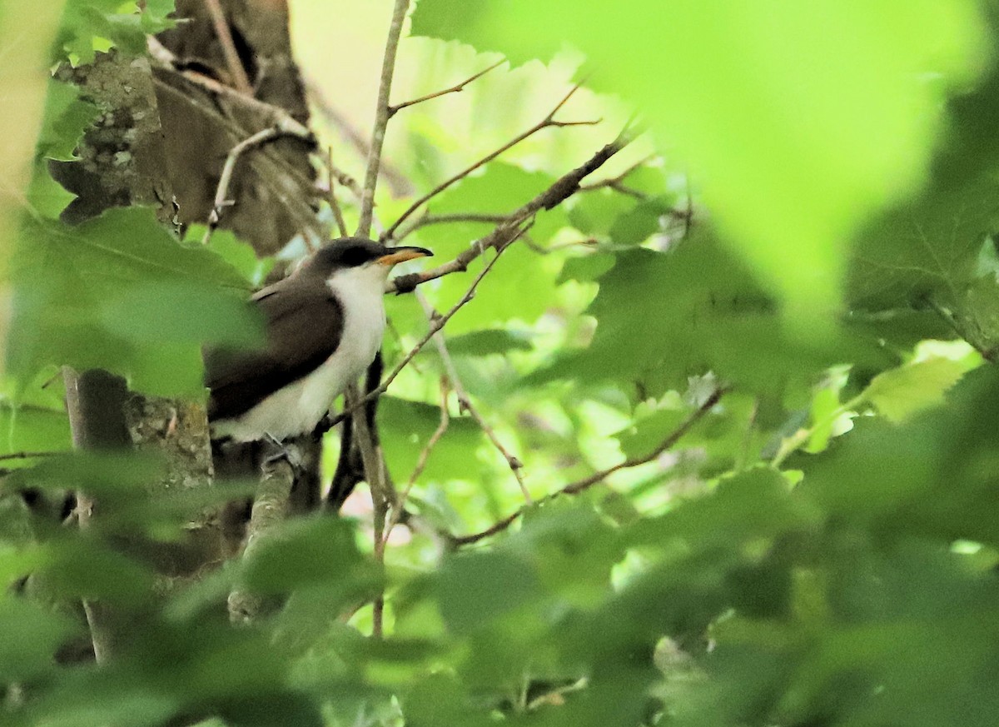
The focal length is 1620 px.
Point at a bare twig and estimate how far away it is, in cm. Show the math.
Position in the image: (601, 474)
Opposite edges: (455, 545), (728, 390)
Apparent span = sqrt((728 - 455)^2 + (545 - 390)^2) = 314 px
True span ≈ 13.6 cm
Distance from the camera = focal length * true span / apparent span = 1620 * 13.6 / 314 = 70.2 cm
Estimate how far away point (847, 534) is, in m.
0.46
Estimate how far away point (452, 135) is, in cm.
98.3
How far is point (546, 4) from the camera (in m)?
0.40
